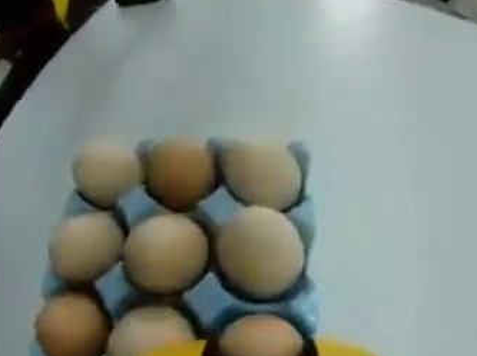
Horizontal move in the image needed to bring the brown egg at [70, 326] to the tan egg at [258, 248]: right.
If the brown egg at [70, 326] were picked up and set down at the egg tray at [214, 305], it would have traveled across the image to the right.
The brown egg at [70, 326] is the target; the vertical direction the tan egg at [258, 248] needs to travel in the image is down.
Toward the tan egg at [258, 248], the egg tray at [214, 305] must move in the image in this vertical direction: up.
